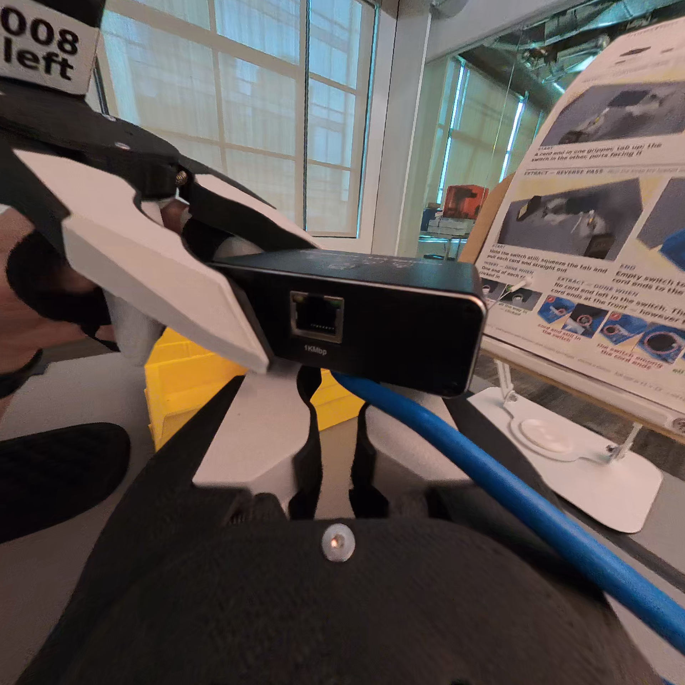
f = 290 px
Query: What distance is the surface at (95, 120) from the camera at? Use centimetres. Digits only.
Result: 12.7
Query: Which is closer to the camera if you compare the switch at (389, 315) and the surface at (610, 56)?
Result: switch at (389, 315)
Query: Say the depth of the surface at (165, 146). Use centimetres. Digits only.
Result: 14.2
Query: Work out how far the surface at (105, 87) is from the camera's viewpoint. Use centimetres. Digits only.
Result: 191.9
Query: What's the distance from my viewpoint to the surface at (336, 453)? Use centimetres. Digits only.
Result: 35.5
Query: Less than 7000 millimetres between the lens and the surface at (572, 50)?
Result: Yep.
